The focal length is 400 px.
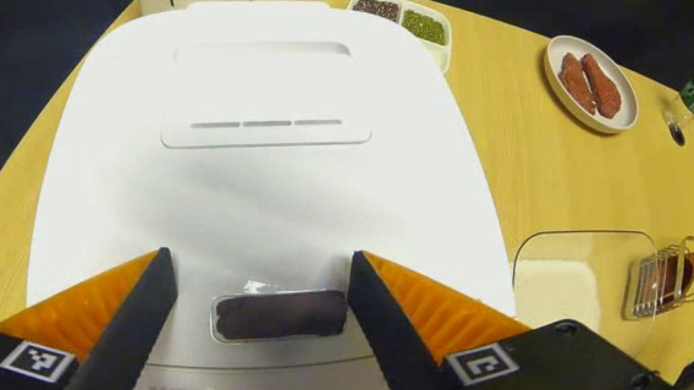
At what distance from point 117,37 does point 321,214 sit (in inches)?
6.84

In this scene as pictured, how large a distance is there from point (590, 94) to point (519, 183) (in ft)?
0.757

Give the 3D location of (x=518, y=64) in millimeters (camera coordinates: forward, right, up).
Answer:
(495, 255, 194)

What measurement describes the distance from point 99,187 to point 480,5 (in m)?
0.687

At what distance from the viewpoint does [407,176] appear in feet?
0.613

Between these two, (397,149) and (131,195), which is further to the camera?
(397,149)

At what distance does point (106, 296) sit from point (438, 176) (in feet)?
0.507

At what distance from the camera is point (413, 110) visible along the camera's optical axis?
0.669 ft

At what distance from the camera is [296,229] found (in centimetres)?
16.9

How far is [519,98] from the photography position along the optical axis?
46.4 centimetres

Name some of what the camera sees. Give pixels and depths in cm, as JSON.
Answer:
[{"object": "smooth white rice cooker", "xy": [259, 150], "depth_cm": 17.9}]

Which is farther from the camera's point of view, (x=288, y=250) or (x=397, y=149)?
(x=397, y=149)

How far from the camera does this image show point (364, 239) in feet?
0.563

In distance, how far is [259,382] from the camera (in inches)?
5.57

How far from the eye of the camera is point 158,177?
0.164 meters

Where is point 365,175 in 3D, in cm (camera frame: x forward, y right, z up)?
(18.4, 0.9, 1.0)

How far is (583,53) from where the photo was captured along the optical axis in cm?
52.2

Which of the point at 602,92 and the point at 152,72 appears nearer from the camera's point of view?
the point at 152,72
